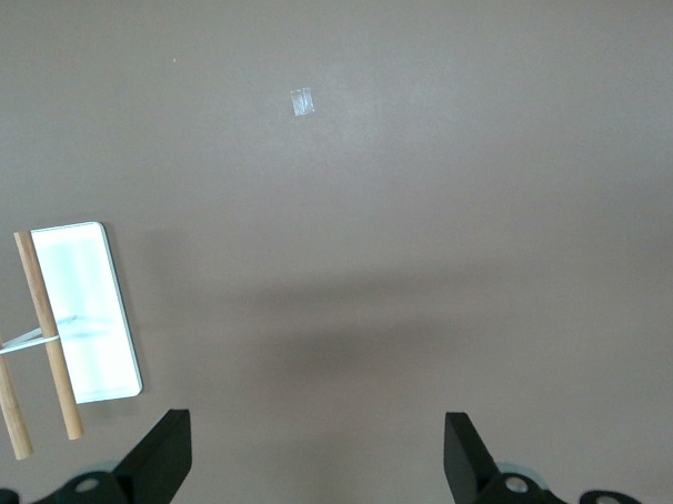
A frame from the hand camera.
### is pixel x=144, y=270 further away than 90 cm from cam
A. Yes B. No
B

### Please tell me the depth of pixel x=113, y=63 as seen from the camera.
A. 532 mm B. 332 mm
A

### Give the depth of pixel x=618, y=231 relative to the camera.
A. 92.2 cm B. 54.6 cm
B

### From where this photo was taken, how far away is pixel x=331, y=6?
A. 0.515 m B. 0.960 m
A

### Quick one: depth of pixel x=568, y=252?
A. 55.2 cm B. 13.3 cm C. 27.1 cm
A

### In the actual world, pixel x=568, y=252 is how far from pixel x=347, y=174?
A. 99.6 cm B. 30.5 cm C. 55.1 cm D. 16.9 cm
B

